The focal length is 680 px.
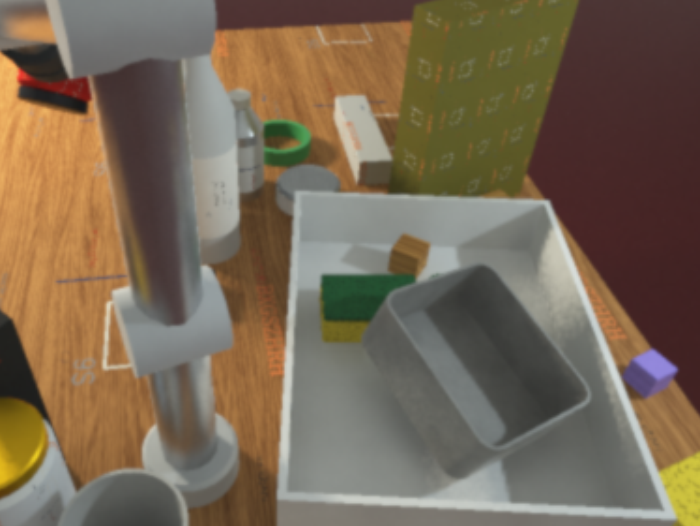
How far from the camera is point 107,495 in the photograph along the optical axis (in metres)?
0.48

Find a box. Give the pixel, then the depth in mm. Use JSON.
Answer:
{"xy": [480, 87], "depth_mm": 772}

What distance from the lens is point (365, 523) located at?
1.754 ft

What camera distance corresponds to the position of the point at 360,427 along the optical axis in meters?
0.65

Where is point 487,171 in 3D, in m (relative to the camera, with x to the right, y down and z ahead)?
(0.172, -0.116, 0.881)

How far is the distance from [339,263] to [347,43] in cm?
63.0

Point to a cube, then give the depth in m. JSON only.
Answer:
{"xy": [408, 255], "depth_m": 0.793}

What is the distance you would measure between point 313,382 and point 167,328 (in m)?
0.27

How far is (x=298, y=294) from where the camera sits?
780 mm

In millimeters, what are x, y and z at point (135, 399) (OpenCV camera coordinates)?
(-213, 136, 655)

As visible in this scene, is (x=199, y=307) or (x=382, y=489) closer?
(x=199, y=307)

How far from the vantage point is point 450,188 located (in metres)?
0.85

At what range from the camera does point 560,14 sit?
2.570ft

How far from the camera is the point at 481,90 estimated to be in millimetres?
778

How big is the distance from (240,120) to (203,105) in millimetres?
159

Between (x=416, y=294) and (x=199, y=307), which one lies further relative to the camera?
(x=416, y=294)

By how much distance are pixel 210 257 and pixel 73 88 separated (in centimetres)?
24.3

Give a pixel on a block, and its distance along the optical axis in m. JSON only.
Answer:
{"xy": [648, 373], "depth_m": 0.699}

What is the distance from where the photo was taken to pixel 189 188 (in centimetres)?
39.3
